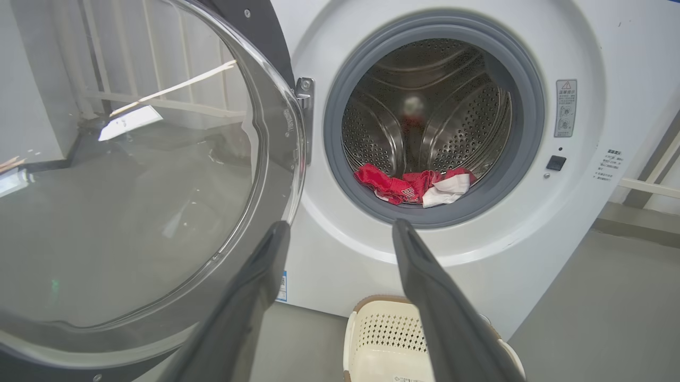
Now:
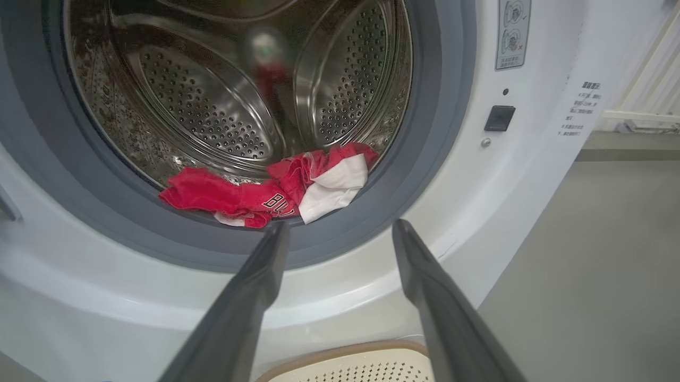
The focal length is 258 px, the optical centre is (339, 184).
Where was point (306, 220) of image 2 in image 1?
[424, 206]
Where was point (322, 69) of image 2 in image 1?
[447, 122]
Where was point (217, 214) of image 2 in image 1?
[376, 190]
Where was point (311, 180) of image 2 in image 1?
[432, 184]
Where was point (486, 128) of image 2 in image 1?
[547, 167]
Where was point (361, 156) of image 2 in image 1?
[467, 175]
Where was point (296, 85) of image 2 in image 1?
[426, 130]
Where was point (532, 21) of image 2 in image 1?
[575, 115]
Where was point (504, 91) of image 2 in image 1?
[560, 148]
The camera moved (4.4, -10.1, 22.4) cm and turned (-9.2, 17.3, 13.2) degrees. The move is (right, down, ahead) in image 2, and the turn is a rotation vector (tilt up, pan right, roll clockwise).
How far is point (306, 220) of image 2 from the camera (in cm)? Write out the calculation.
Match in image 1: (424, 206)
Lens distortion: small
With the camera's turn undone = (424, 206) rotated by (9.2, -17.3, -13.2) degrees = (342, 154)
Parallax in y = 154 − 220 = -66 px
Pixels from centre = 154 − 184 = -30 px
Depth = (focal length × move down − pixels from centre × move ahead) / parallax = (258 × (-10.1) − (-30) × 22.4) / (-66) = (-2605.8 − (-672)) / (-66) = -1933.8 / (-66) = 29.3 cm
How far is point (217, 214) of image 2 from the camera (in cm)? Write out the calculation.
Match in image 1: (376, 190)
Lens distortion: small
With the camera's turn undone = (376, 190) rotated by (9.2, -17.3, -13.2) degrees = (294, 149)
Parallax in x = 294 − 217 = 77 px
Pixels from centre = 294 − 339 = -45 px
Depth = (focal length × move right − pixels from centre × move ahead) / parallax = (258 × 4.4 − (-45) × 22.4) / 77 = (1135.2 − (-1008)) / 77 = 2143.2 / 77 = 27.8 cm
